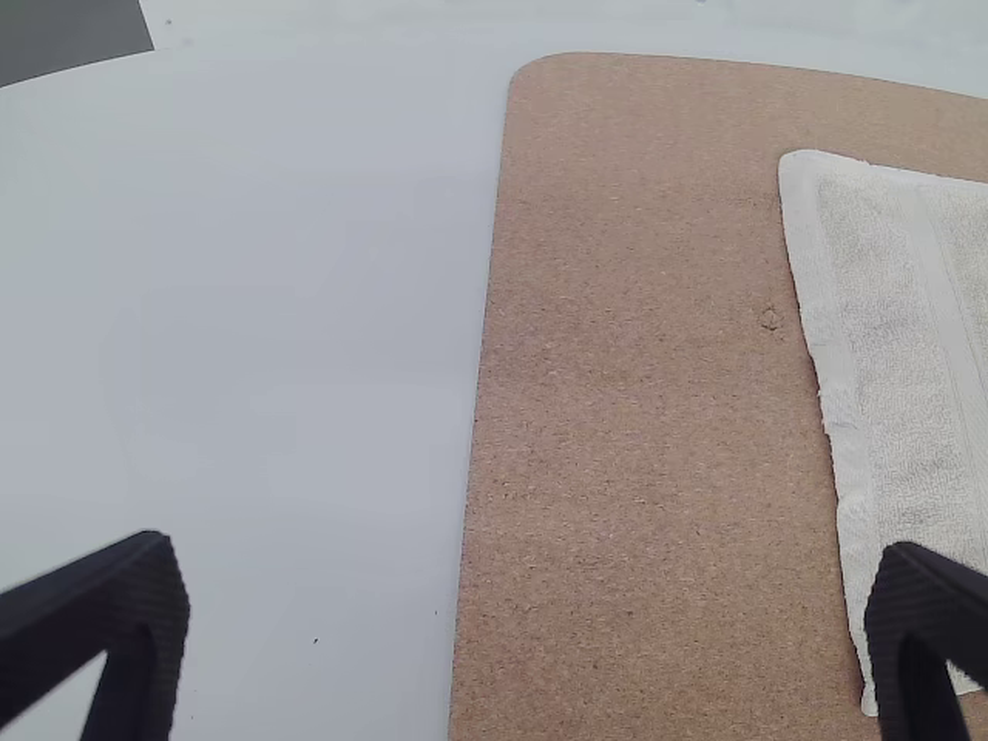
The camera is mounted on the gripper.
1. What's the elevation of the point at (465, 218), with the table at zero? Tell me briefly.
The point at (465, 218) is 0.0 cm above the table.
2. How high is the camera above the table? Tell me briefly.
The camera is 29.0 cm above the table.
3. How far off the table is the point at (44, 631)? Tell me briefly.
Relative to the table, the height of the point at (44, 631) is 22.7 cm.
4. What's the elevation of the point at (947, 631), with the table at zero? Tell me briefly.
Relative to the table, the height of the point at (947, 631) is 21.1 cm.
